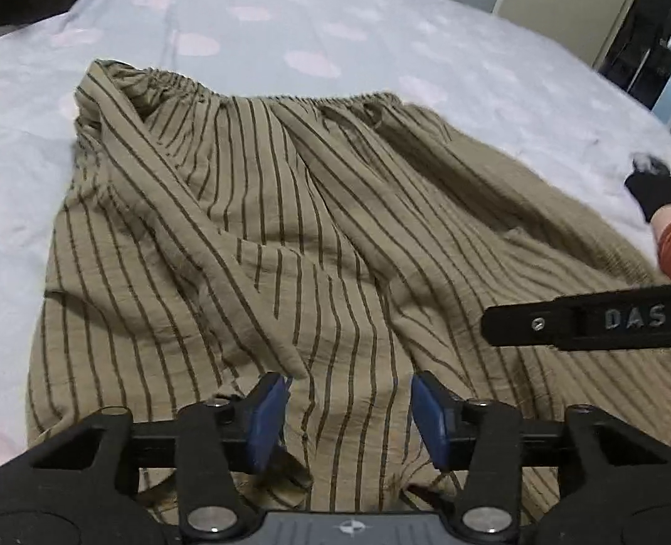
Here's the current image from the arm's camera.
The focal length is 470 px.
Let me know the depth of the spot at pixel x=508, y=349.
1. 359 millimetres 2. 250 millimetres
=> 2
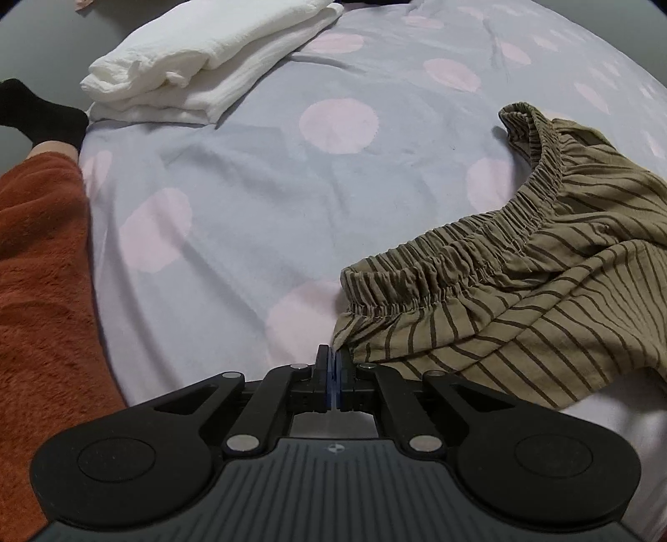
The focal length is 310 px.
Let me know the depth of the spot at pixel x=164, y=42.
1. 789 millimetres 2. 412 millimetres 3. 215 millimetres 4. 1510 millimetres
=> 3
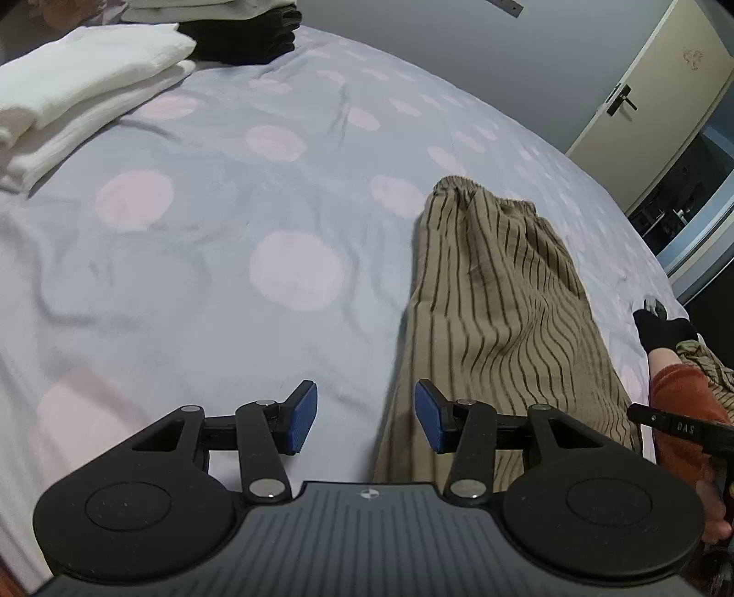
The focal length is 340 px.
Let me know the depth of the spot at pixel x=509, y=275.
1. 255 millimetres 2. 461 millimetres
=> 1
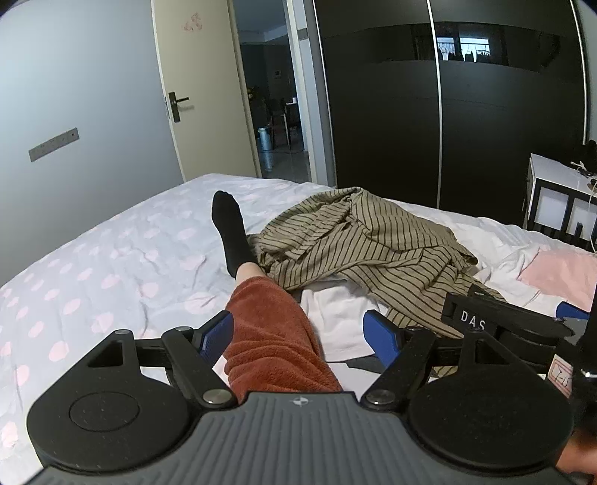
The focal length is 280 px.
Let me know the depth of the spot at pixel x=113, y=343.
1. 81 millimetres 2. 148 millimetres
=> 1
